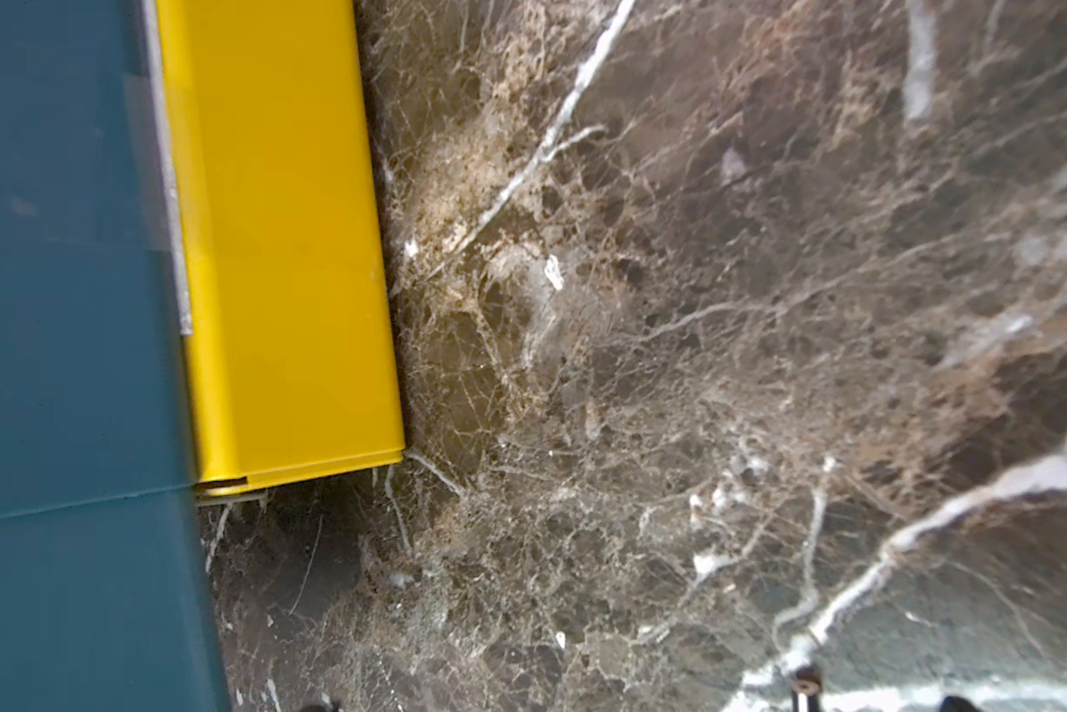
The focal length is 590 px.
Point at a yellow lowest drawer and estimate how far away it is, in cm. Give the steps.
Pixel: (279, 196)
Opposite edges: (175, 185), (370, 163)
Size in the image = √((370 − 175)² + (185 − 163)²) = 196 px
Actual size ≈ 7.0 cm
Distance = focal length × actual size / size in the image = 590 × 7.0 / 196 = 21.1 cm
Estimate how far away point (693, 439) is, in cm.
17.4
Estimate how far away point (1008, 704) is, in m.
0.134
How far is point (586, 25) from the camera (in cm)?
18.5
